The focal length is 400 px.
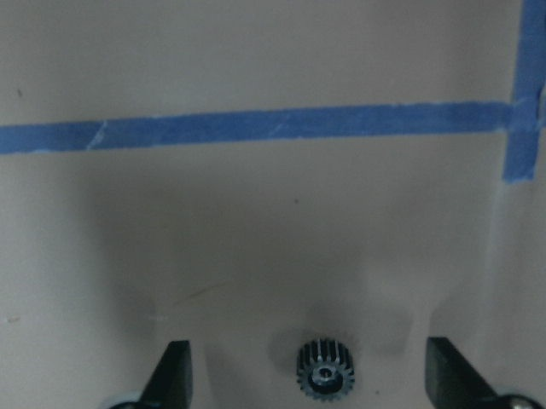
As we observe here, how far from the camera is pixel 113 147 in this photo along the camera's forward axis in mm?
136

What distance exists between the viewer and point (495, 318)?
146 millimetres

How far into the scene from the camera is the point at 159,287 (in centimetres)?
15.2

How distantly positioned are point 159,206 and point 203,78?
47 millimetres

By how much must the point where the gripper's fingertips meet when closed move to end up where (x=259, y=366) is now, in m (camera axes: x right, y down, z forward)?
(-0.019, 0.008, 0.000)

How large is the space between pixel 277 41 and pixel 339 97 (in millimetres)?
26

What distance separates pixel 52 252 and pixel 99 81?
0.07 m

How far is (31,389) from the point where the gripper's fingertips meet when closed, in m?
0.12

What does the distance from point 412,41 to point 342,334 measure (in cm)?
10.6

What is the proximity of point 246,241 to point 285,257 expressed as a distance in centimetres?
1.5

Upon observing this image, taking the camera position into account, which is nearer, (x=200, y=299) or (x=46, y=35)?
(x=46, y=35)

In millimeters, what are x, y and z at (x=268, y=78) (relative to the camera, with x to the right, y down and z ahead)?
(-2, -40, 126)

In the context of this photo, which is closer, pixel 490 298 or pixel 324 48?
pixel 324 48

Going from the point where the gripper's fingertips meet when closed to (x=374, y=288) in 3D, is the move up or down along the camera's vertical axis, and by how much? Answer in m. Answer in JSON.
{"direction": "up", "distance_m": 0.027}

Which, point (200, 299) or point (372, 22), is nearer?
point (372, 22)

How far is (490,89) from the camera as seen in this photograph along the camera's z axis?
0.12 meters

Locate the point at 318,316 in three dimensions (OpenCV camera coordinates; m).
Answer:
(0.017, 0.042, 0.151)

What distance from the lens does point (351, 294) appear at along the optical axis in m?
0.15

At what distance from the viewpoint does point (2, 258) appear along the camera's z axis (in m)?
0.15

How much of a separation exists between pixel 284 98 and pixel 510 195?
8.2cm

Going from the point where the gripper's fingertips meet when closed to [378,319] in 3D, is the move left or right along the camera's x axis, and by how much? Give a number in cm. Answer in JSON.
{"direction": "right", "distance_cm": 2.7}

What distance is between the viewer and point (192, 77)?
0.13m

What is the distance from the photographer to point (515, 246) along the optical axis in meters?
0.14

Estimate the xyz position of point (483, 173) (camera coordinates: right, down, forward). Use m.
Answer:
(0.068, -0.011, 0.130)

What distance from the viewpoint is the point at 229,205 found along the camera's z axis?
140 mm
